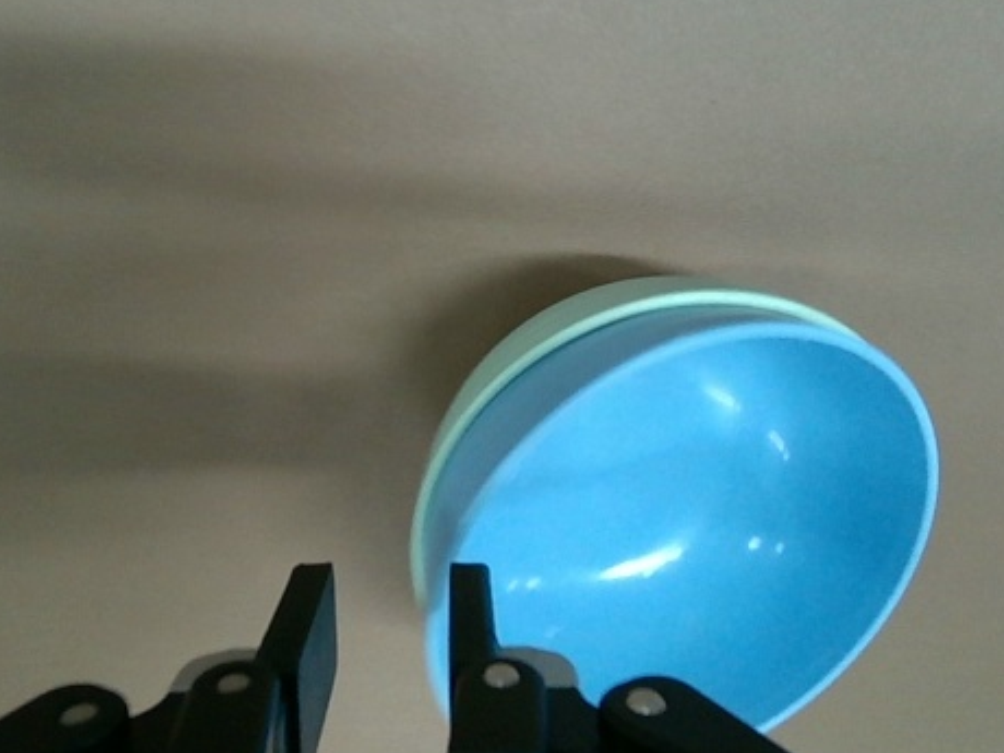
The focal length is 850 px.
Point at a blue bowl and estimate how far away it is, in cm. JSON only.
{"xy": [688, 474], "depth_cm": 25.0}
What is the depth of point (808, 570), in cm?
23.8
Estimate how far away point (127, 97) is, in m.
0.214
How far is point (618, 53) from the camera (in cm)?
22.7
